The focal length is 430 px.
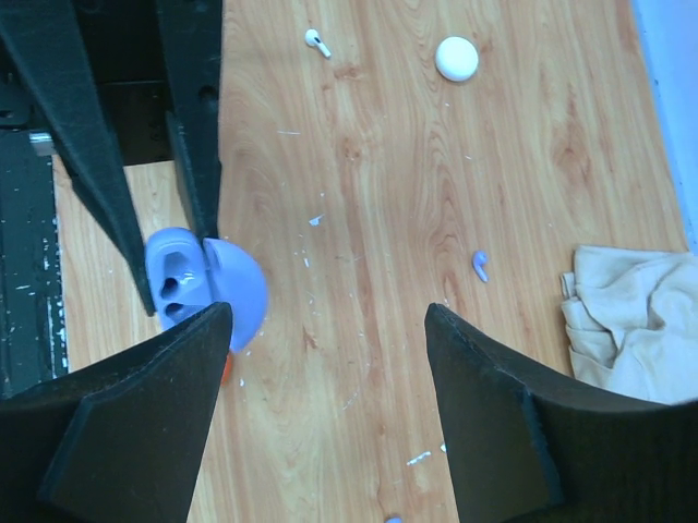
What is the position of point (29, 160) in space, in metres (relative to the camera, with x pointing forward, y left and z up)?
(0.363, 0.273, 0.085)

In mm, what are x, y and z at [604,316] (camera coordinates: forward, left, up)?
(441, -272, -61)

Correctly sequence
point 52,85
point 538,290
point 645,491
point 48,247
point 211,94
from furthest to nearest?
1. point 538,290
2. point 48,247
3. point 211,94
4. point 52,85
5. point 645,491

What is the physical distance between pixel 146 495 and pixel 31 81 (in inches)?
4.95

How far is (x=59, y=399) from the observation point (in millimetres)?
66

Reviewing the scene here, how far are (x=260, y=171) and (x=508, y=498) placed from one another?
1.239 ft

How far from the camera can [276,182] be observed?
416mm

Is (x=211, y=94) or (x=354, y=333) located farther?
(x=354, y=333)

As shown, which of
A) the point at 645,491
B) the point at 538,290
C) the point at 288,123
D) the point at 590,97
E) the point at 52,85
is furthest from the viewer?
the point at 590,97

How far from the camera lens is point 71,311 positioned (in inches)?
13.99

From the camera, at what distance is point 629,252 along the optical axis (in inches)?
19.32

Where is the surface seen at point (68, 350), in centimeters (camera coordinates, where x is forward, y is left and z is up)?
(35.1, 23.2, -7.7)

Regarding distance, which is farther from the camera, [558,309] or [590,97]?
[590,97]

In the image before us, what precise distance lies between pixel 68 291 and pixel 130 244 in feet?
0.83

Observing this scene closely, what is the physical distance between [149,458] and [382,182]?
38.5 cm

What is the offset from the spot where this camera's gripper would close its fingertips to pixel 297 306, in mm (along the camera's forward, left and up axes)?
(255, 40, -26)

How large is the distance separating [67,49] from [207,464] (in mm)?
340

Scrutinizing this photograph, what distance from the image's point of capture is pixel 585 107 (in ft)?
1.74

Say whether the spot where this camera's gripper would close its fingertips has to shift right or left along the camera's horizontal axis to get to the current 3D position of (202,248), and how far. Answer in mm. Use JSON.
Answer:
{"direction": "left", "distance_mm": 48}

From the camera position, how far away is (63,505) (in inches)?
2.58

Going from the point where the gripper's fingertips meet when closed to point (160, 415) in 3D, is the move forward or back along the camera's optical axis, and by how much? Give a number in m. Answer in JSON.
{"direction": "back", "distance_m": 0.056}

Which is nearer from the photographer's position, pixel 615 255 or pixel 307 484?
pixel 307 484

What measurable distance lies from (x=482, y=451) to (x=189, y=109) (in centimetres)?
14.4

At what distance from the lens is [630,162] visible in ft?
1.75

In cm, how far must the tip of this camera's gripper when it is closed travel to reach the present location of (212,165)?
7.4

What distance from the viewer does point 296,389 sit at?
392 millimetres

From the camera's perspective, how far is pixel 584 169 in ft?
1.69
